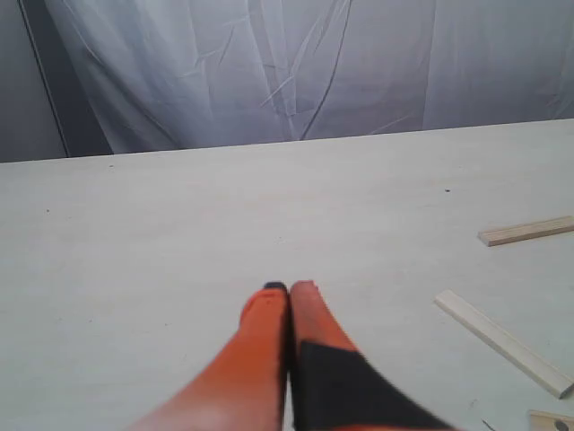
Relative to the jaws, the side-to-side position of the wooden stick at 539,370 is 17.9 centimeters to the right.
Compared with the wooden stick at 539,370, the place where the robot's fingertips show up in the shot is higher.
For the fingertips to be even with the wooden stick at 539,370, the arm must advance 15.3 centimeters.
